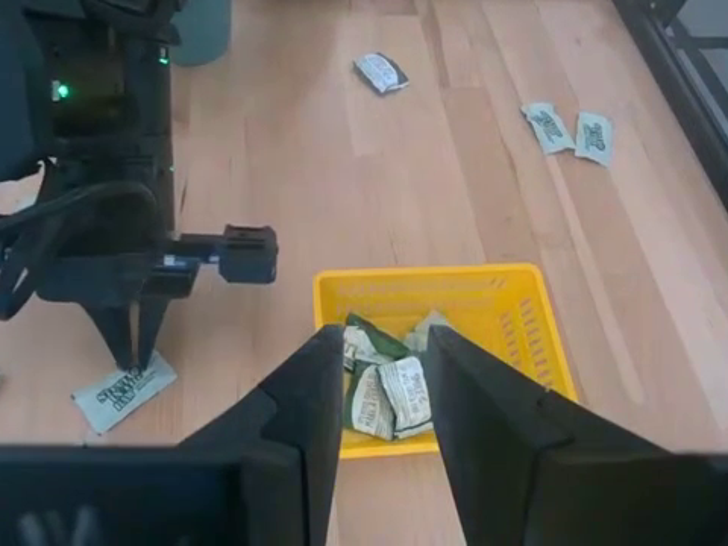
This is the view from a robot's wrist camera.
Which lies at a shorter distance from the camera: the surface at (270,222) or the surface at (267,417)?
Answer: It's the surface at (267,417).
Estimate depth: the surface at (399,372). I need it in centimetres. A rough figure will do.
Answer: I'd estimate 32 cm.
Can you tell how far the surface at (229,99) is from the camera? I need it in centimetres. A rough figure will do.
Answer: 44 cm, roughly.
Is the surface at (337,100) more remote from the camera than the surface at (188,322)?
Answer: yes
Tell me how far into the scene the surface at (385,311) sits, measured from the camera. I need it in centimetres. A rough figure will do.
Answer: The camera is 35 cm from the surface at (385,311).
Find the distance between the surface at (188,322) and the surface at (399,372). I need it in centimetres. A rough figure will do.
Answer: It's about 15 cm.
